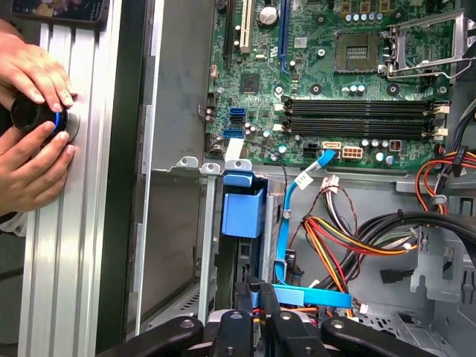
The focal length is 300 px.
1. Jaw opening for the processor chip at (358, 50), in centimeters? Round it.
4 centimeters
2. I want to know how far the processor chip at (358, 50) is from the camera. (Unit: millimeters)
297 millimeters
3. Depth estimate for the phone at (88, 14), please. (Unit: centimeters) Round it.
38 centimeters
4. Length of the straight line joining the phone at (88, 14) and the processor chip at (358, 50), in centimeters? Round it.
34 centimeters
